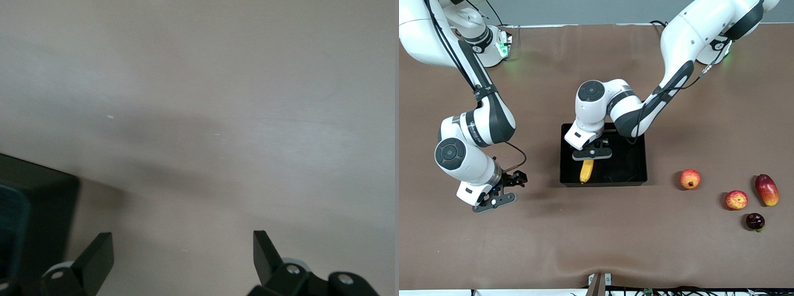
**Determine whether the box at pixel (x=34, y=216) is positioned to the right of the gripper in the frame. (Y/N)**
N

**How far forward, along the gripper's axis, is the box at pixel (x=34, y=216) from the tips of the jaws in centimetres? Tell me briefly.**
Looks like 6.8 centimeters.

